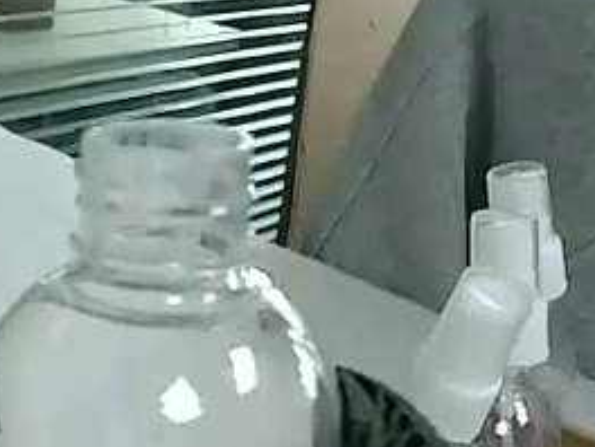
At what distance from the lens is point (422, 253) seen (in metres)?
0.589

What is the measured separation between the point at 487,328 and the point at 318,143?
84.8 cm

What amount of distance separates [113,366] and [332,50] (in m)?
1.006

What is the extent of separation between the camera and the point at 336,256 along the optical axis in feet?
2.033

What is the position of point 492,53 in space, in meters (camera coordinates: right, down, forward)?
(0.099, -0.088, 0.542)

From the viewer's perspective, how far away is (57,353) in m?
0.112

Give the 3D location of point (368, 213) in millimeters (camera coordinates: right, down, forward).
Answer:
(41, -6, 607)

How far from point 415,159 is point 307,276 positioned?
0.294ft

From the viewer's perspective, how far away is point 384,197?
598 millimetres

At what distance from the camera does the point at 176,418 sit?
11.0 cm

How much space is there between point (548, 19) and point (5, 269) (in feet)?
0.999

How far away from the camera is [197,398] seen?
111 millimetres

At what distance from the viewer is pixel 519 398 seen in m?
0.309

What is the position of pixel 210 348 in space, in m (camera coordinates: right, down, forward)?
(-0.010, 0.014, 0.113)

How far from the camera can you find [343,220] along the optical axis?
62.0cm

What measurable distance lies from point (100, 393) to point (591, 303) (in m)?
0.466

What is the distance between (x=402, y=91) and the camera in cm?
57.5
